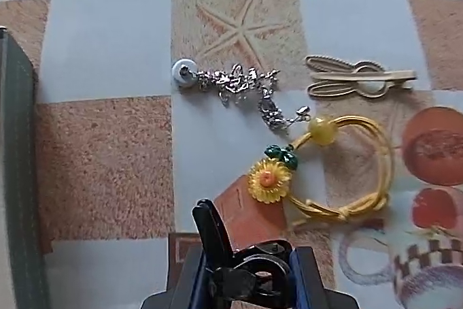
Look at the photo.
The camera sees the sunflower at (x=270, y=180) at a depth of 17.6 centimeters.
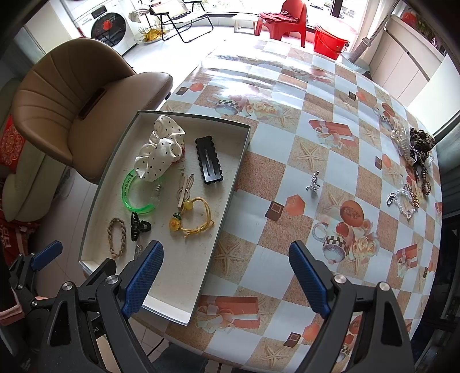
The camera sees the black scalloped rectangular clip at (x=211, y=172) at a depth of 25.1 centimeters.
